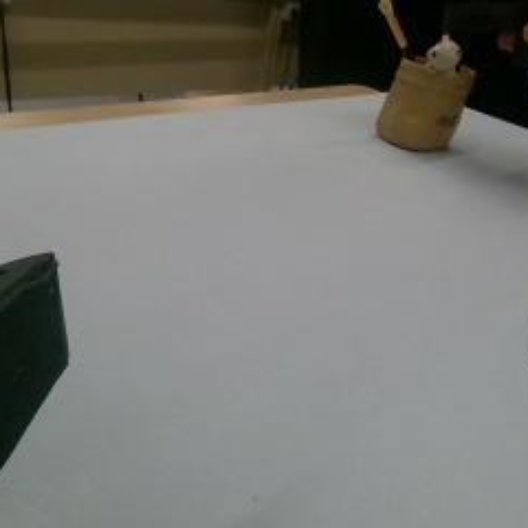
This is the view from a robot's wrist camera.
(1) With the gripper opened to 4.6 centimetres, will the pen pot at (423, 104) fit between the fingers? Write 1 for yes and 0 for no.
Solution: 0
